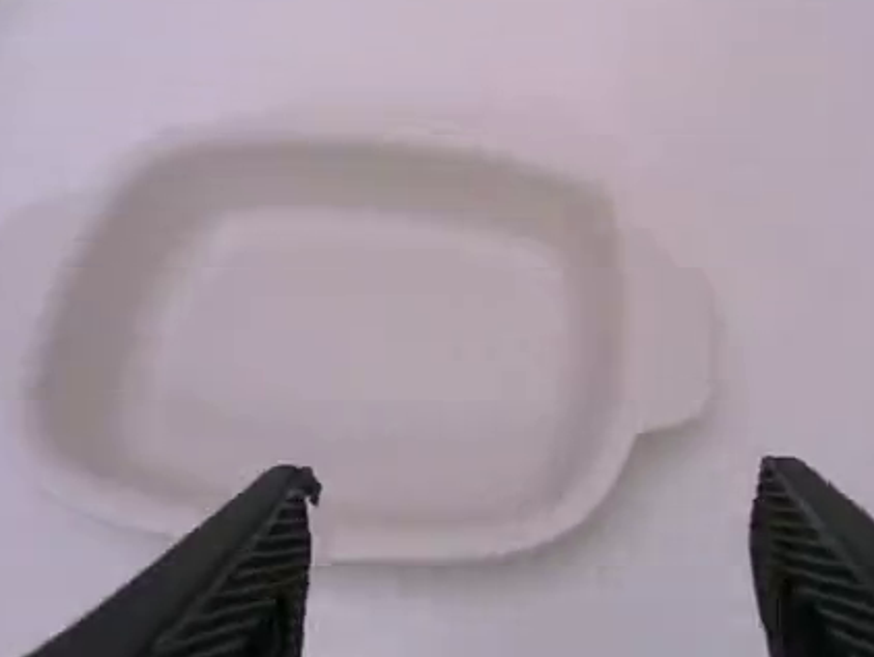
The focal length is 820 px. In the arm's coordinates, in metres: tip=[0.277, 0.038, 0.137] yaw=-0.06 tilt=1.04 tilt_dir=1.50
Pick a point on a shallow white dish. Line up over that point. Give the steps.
Shallow white dish: pixel (440, 326)
Going straight down, the gripper lands at: (535, 653)
Gap right in the image ~ -0.034 m
Gap up in the image ~ 0.106 m
Image right, in the arm's axes = (cos(yaw), sin(yaw)) = (cos(-0.06), sin(-0.06)) = (0.998, -0.060)
Image up, in the arm's axes = (-sin(yaw), cos(yaw)) = (0.060, 0.998)
Move = gap right * image right + gap up * image up = -0.034 * (0.998, -0.060) + 0.106 * (0.060, 0.998) = (-0.028, 0.108) m
Goal = tip + move = (0.277, 0.038) + (-0.028, 0.108) = (0.249, 0.146) m
Distance to move = sqrt((-0.028)**2 + 0.108**2) = 0.112 m
Lined up before the move (within 0.02 m)? 0.112 >= 0.02, so no
